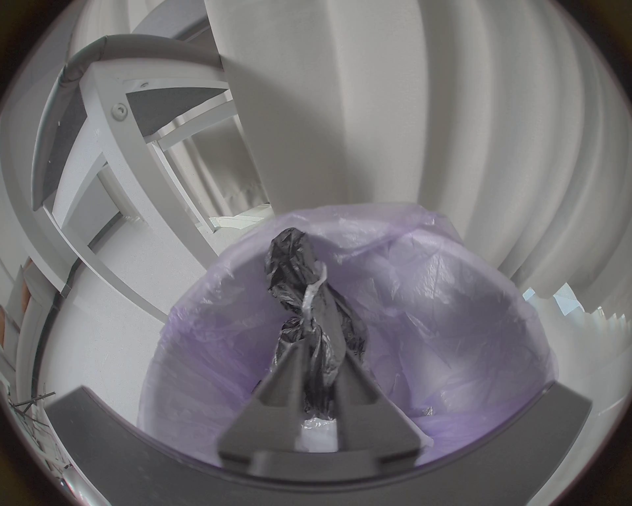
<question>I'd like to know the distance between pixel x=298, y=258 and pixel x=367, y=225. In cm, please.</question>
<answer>4.6 centimeters</answer>
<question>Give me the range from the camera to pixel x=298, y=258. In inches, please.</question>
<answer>3.7 inches</answer>
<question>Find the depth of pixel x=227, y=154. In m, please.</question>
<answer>0.431 meters</answer>
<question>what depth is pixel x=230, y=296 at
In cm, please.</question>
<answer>10.6 centimeters</answer>
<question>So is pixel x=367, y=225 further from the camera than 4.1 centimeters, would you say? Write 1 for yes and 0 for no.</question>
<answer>1</answer>
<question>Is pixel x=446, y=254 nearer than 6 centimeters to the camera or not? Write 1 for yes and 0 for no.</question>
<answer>0</answer>
